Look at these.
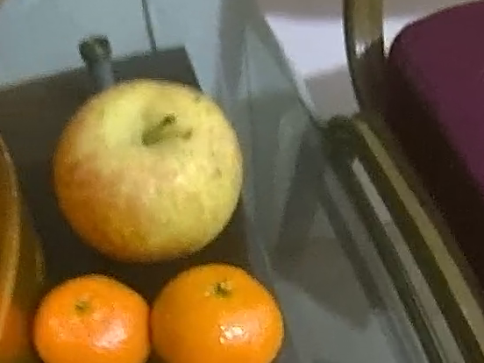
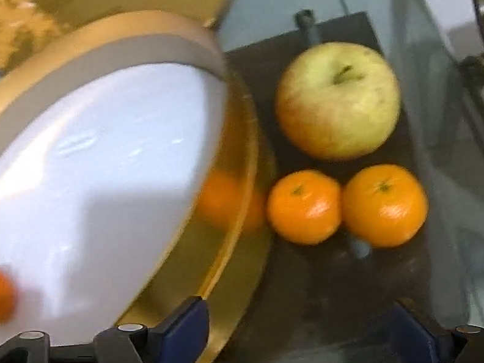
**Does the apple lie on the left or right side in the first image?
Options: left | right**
left

